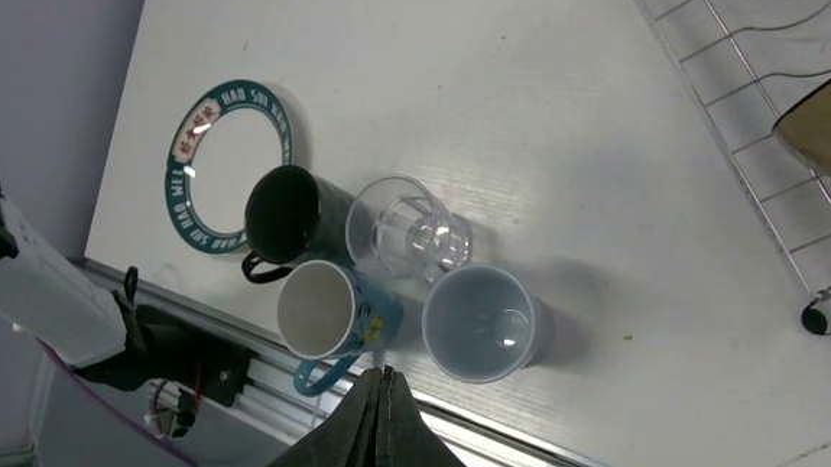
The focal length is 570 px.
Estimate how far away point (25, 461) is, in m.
0.812
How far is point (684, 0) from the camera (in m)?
0.439
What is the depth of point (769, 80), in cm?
40.8
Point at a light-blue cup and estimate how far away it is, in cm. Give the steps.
Position in the image: (336, 313)
Edge pixels: (294, 271), (356, 358)
Size in the image = sqrt((356 - 294)^2 + (358 - 271)^2) = 107 px
Actual size: about 9.0 cm
Depth = focal length * actual size / size in the image = 570 * 9.0 / 107 = 47.9 cm
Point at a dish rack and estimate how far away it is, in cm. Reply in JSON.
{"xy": [753, 41], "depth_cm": 41.4}
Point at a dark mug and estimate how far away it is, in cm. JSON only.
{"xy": [296, 211], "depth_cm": 56.4}
